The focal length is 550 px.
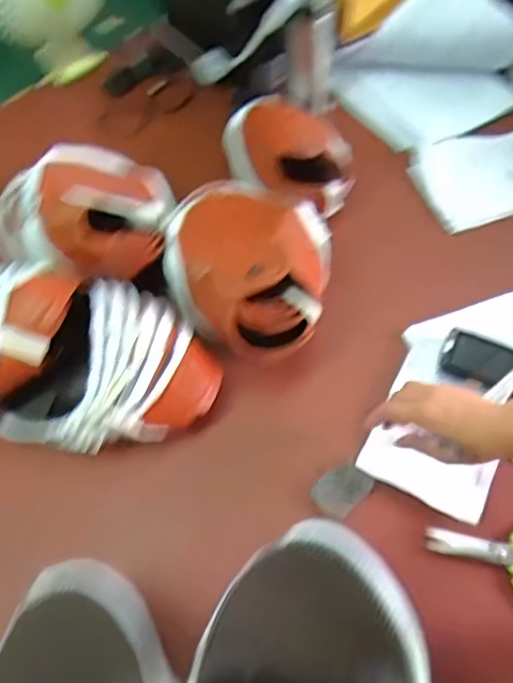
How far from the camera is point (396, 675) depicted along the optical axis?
0.475 metres

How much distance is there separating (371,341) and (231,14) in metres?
0.545

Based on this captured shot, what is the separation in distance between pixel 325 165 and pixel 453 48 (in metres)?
0.506

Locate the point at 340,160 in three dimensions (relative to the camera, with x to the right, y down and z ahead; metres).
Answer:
(0.140, -0.301, 0.906)

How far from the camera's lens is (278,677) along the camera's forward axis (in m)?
0.481

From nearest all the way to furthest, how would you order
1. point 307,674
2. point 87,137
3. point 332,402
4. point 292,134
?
point 307,674 → point 332,402 → point 292,134 → point 87,137

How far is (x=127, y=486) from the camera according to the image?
0.726 metres

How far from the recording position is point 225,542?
0.730 meters

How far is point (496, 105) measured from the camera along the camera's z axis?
99.7 centimetres

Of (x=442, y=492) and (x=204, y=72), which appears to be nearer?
(x=442, y=492)

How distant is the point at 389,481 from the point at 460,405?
142 millimetres

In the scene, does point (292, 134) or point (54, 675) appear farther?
point (292, 134)

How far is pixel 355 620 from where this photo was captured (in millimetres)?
482

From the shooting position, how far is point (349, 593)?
0.488 meters

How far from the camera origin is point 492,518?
637 millimetres

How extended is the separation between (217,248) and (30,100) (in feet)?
1.858

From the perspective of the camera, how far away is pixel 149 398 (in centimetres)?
65.1

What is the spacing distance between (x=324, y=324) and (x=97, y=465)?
0.352 metres

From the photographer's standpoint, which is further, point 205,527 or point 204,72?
point 204,72

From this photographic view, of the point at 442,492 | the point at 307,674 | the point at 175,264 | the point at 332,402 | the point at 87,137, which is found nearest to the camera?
the point at 307,674

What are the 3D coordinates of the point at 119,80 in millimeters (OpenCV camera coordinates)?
(-250, -477, 1005)

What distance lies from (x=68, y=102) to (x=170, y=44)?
13.09 inches

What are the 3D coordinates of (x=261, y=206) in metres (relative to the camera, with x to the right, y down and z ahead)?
(0.006, -0.161, 0.658)
